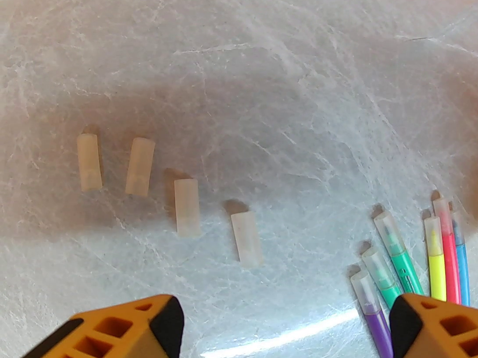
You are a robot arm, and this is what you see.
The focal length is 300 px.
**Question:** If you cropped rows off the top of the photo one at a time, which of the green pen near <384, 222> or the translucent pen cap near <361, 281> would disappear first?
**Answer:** the green pen

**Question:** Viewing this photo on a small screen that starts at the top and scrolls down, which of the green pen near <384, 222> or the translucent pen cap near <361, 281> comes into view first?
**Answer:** the green pen

